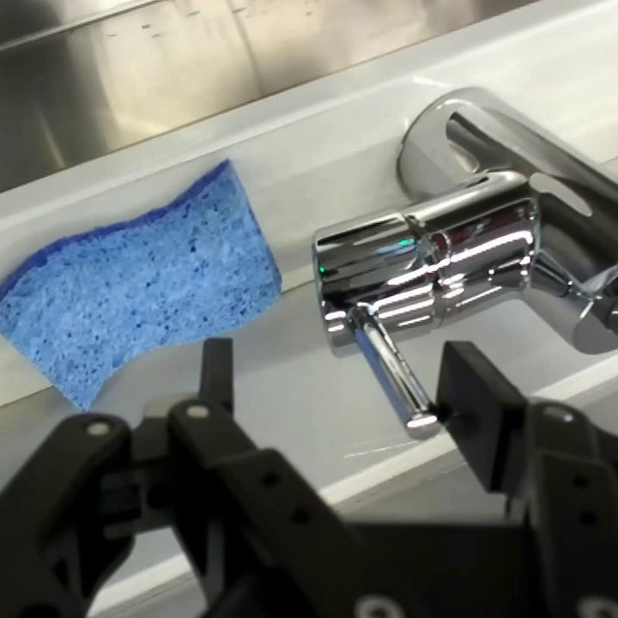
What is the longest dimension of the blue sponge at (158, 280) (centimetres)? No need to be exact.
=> approx. 10 centimetres
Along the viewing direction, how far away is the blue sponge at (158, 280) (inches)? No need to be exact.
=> approx. 10 inches
